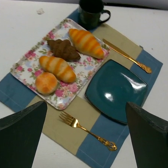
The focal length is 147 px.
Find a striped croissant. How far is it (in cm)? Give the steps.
Position in the image: (86, 42)
Edge pixels: (69, 37), (102, 48)
Size in the image = √((102 − 69)² + (48 − 37)²) = 35 px
Physical size ≈ 12.3 cm
Distance from the camera = focal length × physical size ÷ size in the image = 147 × 12.3 ÷ 35 = 51.7 cm
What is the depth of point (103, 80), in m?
0.495
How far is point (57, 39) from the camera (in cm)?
52.4
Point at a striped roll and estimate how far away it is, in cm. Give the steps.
Position in the image: (57, 68)
Edge pixels: (41, 56), (76, 79)
Size in the image = √((76 − 41)² + (79 − 56)²) = 42 px
Physical size ≈ 12.9 cm
Distance from the camera = focal length × physical size ÷ size in the image = 147 × 12.9 ÷ 42 = 45.1 cm
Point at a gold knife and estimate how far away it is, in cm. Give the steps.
Position in the image: (127, 56)
Edge pixels: (103, 39), (151, 72)
Size in the image = √((151 − 103)² + (72 − 39)²) = 58 px
Physical size ≈ 22.6 cm
Distance from the camera = focal length × physical size ÷ size in the image = 147 × 22.6 ÷ 58 = 57.3 cm
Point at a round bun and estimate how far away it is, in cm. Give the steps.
Position in the image: (46, 82)
Edge pixels: (36, 90), (55, 77)
Size in the image = √((55 − 36)² + (90 − 77)²) = 23 px
Physical size ≈ 6.8 cm
Distance from the camera = focal length × physical size ÷ size in the image = 147 × 6.8 ÷ 23 = 43.5 cm
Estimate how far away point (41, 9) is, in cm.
56.4
